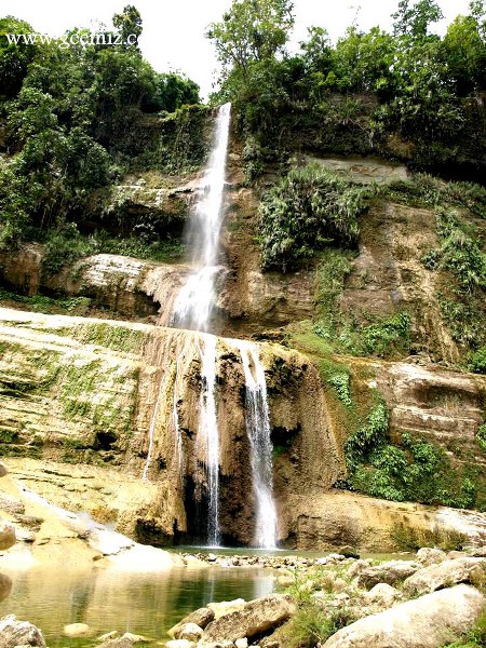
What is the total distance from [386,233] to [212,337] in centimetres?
1403

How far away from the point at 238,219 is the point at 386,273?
8.19 metres

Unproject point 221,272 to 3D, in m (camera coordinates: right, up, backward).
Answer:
(-1.02, 2.49, -27.84)

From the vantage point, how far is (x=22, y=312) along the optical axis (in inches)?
741

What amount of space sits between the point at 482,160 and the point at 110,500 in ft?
95.2

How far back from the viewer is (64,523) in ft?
34.6

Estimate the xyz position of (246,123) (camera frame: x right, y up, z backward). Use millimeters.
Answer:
(216, 11428, -32750)

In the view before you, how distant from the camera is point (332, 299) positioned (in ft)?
86.0

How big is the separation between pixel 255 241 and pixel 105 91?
14.0 metres

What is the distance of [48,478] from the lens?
13.1 meters

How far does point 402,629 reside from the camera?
410 centimetres

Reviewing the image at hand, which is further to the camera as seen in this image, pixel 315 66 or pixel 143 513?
pixel 315 66

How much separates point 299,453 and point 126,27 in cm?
3200

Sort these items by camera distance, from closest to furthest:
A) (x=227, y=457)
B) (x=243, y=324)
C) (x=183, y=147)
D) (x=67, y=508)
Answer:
(x=67, y=508)
(x=227, y=457)
(x=243, y=324)
(x=183, y=147)

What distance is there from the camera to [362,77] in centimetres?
3300

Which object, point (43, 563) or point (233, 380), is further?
point (233, 380)

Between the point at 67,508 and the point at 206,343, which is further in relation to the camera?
the point at 206,343

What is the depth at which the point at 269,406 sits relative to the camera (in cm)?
1781

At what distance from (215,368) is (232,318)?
9320 millimetres

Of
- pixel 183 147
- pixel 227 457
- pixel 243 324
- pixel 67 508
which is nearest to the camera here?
pixel 67 508

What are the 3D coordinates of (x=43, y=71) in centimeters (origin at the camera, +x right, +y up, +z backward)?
(-1110, 1405, -3198)

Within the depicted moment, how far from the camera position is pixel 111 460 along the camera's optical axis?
14719 mm

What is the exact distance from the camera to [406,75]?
107 ft
